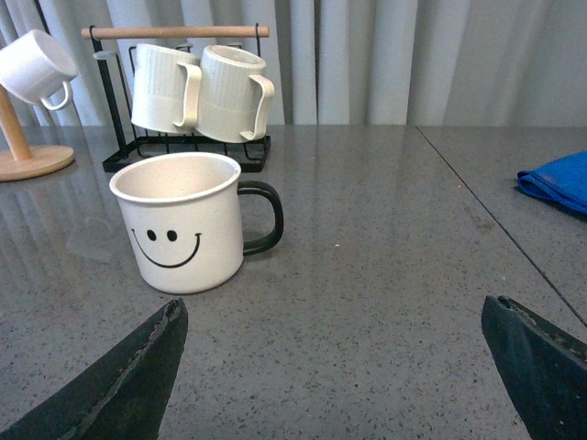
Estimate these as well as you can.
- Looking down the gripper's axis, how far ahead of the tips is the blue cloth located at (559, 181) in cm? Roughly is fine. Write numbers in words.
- thirty-one centimetres
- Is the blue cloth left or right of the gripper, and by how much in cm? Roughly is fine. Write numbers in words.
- right by twenty-nine centimetres
